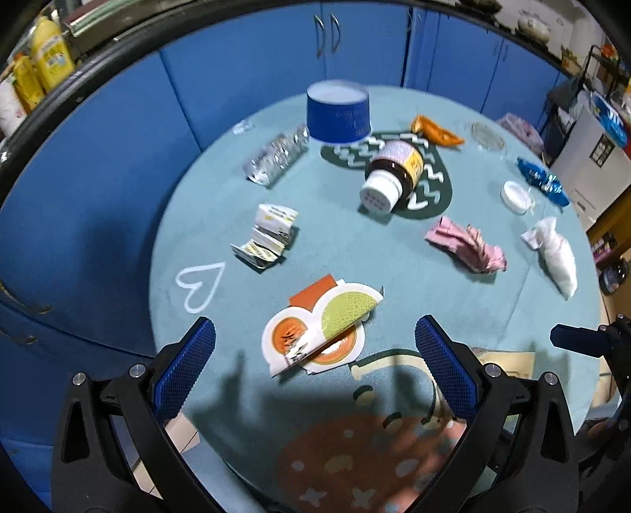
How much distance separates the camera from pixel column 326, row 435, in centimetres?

12.5 cm

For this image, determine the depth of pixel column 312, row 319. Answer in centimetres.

13.1 cm

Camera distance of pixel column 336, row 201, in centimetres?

21.5 cm

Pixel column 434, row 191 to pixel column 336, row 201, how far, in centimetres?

10.1 cm

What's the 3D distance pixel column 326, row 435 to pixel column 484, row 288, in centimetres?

16.5 cm

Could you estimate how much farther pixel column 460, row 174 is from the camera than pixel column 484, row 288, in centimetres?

6.3 cm

